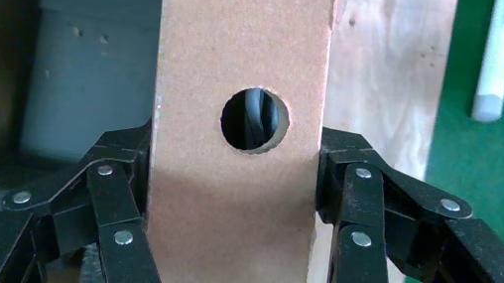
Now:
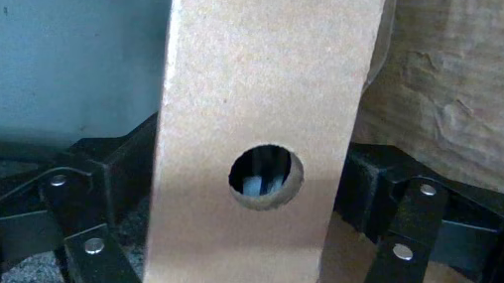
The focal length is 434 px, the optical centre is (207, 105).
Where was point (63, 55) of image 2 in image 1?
[109, 115]
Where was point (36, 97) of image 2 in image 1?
[91, 139]
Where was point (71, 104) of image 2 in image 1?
hidden
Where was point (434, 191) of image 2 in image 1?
on the gripper
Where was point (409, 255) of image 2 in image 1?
on the gripper
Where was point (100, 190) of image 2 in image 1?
on the gripper
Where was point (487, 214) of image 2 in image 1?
on the gripper
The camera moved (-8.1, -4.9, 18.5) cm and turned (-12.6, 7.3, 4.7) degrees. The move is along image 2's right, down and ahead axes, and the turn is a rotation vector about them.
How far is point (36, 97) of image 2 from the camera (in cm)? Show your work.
Match in image 1: (91, 139)
Lens distortion: small
Without the rotation = (91, 139) rotated by (12.6, -7.3, -4.7) degrees = (28, 55)
Parallax in y = 55 - 97 = -42 px
Pixels from centre = 55 - 105 = -50 px
Depth = (focal length · move down - pixels from centre · move ahead) / parallax = (434 · (-4.9) - (-50) · 18.5) / (-42) = (-2126.6 - (-925)) / (-42) = -1201.6 / (-42) = 28.6 cm
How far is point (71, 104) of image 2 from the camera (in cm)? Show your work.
Match in image 1: hidden, so can't triangulate
Depth ≈ 29.1 cm
